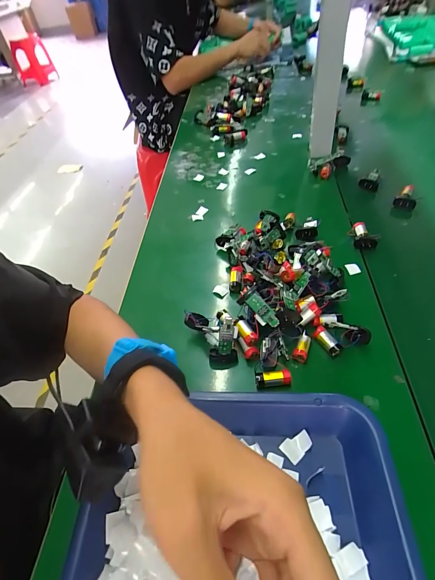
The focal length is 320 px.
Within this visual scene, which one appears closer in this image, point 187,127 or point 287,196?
point 287,196

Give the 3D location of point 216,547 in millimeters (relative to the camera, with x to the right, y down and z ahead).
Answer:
(0, 106, 133)

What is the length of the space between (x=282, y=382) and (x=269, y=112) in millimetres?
799

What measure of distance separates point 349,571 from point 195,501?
0.631ft

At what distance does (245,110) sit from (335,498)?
84.5 cm

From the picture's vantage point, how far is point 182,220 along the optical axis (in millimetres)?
559

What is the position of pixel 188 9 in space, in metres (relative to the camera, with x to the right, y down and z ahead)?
(-0.105, -1.031, 1.183)

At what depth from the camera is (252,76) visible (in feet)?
3.47

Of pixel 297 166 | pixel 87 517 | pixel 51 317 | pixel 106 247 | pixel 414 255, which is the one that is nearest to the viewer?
pixel 87 517

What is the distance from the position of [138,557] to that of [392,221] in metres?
0.56

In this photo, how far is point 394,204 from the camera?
54.3cm

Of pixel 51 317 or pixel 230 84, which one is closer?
pixel 51 317

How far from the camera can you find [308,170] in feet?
2.08

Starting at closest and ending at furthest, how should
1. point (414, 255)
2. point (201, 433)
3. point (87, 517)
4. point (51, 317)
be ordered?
point (201, 433)
point (87, 517)
point (51, 317)
point (414, 255)

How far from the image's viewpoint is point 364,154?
698mm

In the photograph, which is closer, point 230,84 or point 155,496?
point 155,496

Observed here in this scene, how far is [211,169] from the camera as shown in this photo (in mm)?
668

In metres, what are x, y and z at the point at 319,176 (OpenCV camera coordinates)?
(0.196, -0.217, 0.618)

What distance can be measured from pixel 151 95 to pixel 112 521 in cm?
131.9

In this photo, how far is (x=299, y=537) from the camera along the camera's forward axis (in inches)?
5.25

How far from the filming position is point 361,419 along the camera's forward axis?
29.2 cm

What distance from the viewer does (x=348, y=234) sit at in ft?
1.68

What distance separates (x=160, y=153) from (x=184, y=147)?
630 millimetres
